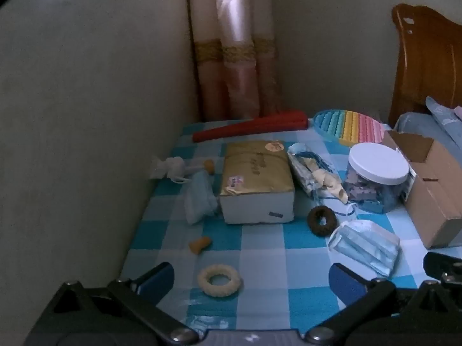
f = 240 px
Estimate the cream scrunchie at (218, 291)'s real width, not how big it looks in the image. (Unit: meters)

0.045 m.

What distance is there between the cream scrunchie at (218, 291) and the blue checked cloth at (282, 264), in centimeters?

8.2 cm.

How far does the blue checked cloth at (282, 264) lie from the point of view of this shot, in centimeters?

27.5 cm.

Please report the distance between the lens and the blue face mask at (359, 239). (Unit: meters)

0.252 m.

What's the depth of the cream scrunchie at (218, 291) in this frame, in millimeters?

242 mm.

